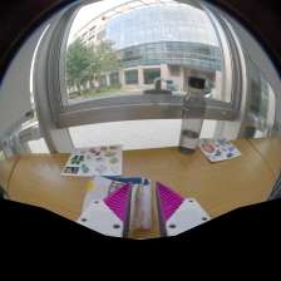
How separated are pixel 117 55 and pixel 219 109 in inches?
24.01

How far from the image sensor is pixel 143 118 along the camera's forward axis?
532 mm

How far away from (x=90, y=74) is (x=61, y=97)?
8.09 inches

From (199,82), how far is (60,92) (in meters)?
0.653

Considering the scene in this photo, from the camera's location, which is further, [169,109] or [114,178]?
[169,109]

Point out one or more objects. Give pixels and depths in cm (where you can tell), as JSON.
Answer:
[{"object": "wooden table", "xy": [50, 182]}, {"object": "colourful printed sheet", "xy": [94, 159], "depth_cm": 44.9}, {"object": "clear water bottle", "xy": [190, 126]}, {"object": "large window", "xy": [138, 57]}]

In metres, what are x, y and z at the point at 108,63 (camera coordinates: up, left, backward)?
(0.361, 0.151, -0.405)

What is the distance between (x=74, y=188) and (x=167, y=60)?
675mm

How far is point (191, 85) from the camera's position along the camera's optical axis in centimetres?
32.2

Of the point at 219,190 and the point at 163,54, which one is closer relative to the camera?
the point at 219,190

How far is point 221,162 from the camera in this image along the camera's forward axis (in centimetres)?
38.1

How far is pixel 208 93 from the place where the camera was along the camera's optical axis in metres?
0.509

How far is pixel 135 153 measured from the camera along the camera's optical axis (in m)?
0.482

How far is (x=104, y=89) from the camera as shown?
474 millimetres

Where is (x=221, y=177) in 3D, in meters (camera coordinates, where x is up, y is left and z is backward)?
(-0.143, -0.310, -0.316)

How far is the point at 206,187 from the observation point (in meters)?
0.295

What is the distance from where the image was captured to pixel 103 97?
1.599ft

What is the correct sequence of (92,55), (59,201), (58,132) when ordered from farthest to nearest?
(58,132) > (92,55) > (59,201)
